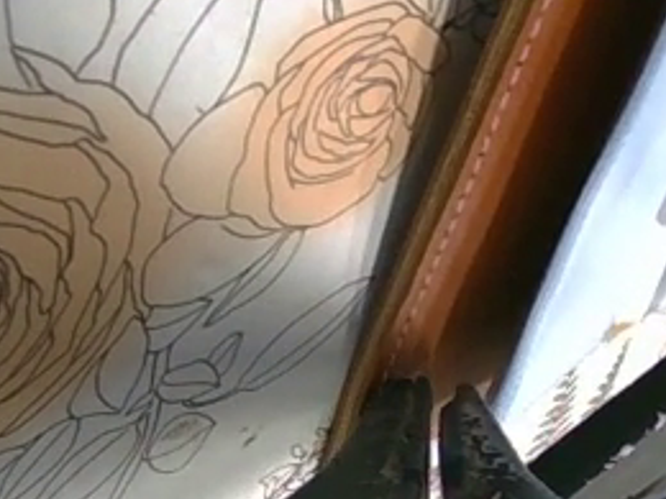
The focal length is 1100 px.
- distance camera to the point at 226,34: 9 centimeters
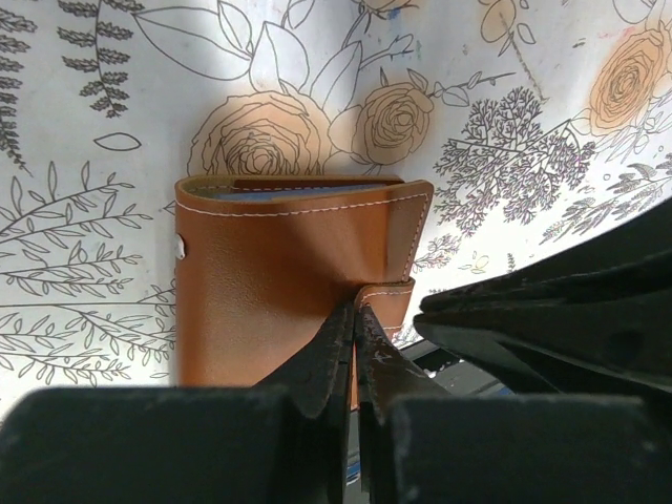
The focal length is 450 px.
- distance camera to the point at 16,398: 14 centimeters
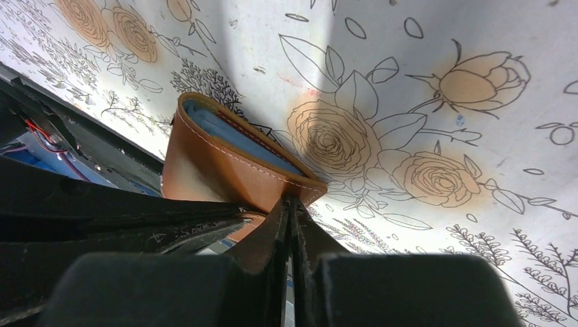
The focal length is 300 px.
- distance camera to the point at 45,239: 9 centimeters
